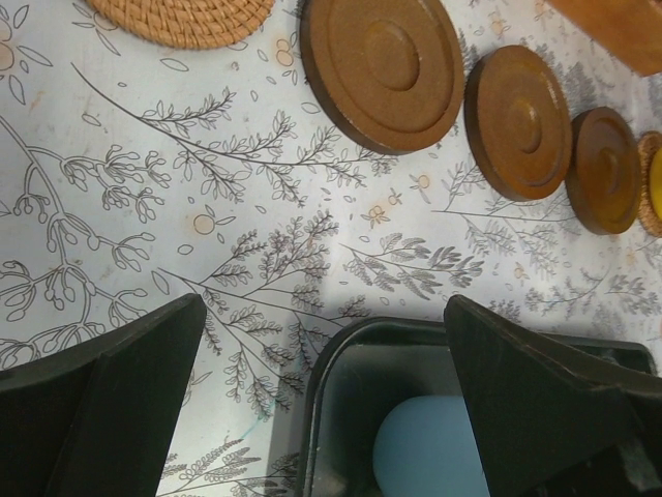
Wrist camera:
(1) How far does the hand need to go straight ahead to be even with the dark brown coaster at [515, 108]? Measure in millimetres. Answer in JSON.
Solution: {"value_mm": 178}
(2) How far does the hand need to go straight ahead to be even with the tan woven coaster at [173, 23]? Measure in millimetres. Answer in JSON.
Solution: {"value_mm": 100}
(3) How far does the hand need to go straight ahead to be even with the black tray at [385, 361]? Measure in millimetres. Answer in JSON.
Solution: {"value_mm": 16}
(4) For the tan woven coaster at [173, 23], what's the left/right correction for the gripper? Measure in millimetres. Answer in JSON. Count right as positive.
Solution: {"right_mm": -63}
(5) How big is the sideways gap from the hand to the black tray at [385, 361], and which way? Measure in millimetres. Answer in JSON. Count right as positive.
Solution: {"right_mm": 33}
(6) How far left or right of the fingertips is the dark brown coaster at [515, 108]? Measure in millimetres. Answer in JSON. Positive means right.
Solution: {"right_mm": 133}
